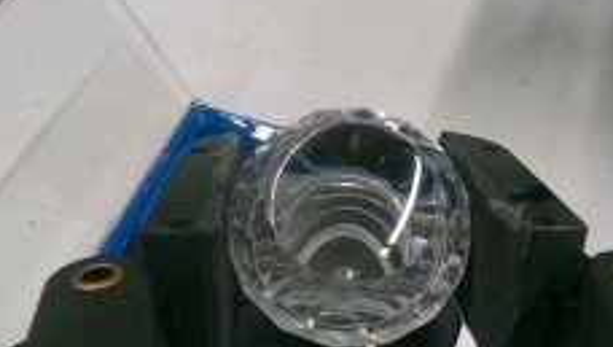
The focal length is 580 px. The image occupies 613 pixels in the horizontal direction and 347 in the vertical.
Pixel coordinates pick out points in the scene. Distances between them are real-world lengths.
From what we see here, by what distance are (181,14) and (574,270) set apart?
28.9 cm

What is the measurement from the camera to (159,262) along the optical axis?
80 millimetres

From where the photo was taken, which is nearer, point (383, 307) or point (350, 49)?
point (383, 307)

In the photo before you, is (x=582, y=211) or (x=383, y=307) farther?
(x=582, y=211)

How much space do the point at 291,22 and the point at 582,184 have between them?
0.167 metres

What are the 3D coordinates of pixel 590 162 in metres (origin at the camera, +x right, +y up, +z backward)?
(0.122, 0.004, -0.251)

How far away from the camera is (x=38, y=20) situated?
0.207 meters

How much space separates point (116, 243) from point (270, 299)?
151 millimetres

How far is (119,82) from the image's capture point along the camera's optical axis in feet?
0.985

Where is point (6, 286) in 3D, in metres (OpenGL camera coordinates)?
(-0.123, -0.046, -0.235)

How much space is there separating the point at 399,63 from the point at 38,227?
18.5 centimetres

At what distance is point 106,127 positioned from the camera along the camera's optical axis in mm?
283

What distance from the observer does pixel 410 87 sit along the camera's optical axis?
284 millimetres

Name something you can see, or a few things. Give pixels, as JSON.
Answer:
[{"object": "faceted clear crystal stamp", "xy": [350, 227]}]

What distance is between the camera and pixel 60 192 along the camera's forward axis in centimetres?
26.1

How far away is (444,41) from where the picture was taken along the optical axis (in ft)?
0.987

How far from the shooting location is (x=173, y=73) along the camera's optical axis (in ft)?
0.988
